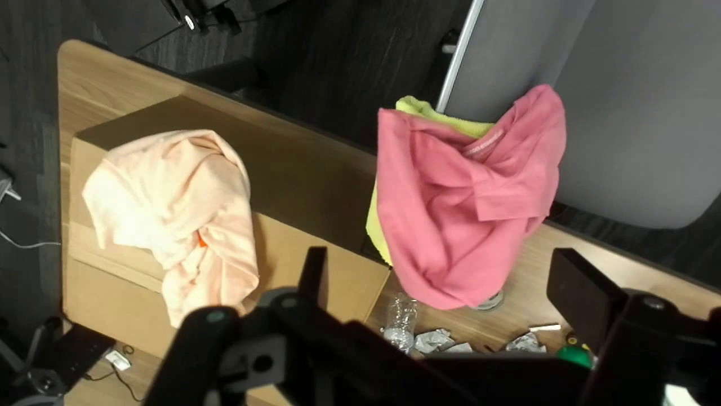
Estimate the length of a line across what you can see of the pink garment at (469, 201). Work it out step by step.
True size ≈ 14.9 cm
Opposite edges: (378, 215), (556, 188)
Size in the image = √((556 − 378)² + (215 − 188)²) = 180 px
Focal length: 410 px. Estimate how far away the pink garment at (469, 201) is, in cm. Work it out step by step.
Depth = focal length × true size ÷ size in the image = 410 × 14.9 ÷ 180 = 33.9 cm
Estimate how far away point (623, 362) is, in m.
0.09
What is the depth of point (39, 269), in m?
2.18
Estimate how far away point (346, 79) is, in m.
1.44
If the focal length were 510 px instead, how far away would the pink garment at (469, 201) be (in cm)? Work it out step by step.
Depth = focal length × true size ÷ size in the image = 510 × 14.9 ÷ 180 = 42.2 cm
